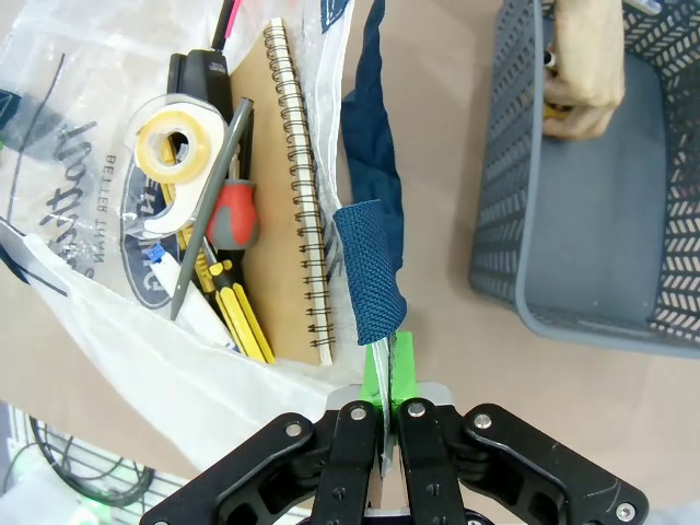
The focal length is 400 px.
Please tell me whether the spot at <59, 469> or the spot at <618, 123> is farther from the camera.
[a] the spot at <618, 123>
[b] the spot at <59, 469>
b
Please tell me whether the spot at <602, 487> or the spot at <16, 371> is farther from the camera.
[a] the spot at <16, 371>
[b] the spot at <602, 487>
a
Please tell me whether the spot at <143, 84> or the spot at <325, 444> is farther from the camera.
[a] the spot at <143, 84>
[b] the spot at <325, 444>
a
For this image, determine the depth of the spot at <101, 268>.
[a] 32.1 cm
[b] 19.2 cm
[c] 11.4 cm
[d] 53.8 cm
a
